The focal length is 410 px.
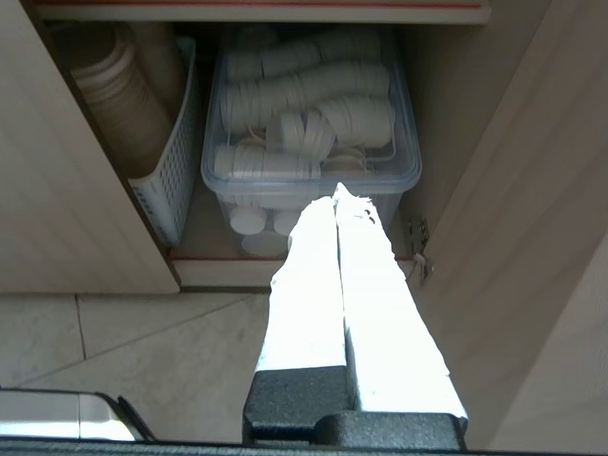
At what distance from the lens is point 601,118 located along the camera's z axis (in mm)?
263

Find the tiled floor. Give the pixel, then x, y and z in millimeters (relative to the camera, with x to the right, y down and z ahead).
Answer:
(84, 342), at (-403, 210, 734)

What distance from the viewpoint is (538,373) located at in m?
0.359

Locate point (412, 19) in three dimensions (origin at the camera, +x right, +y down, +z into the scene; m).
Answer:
(0.116, -0.222, 0.430)

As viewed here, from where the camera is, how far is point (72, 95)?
1.200ft

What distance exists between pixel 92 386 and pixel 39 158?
1.464ft

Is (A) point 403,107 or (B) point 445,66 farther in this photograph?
(A) point 403,107

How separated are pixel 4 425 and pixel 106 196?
10.53 inches

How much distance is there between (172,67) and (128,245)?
300 mm

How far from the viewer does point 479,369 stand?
18.47 inches

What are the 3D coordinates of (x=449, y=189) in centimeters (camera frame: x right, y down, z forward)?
(19.1, -5.1, 53.2)

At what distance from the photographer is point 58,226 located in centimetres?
54.3

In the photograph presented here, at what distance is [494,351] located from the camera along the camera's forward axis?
433 millimetres

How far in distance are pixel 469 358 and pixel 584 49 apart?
1.171ft

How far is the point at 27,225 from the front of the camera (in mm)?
539

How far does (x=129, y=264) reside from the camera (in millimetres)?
642

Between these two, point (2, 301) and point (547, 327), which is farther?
point (2, 301)

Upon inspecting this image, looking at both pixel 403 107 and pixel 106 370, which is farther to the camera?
pixel 106 370
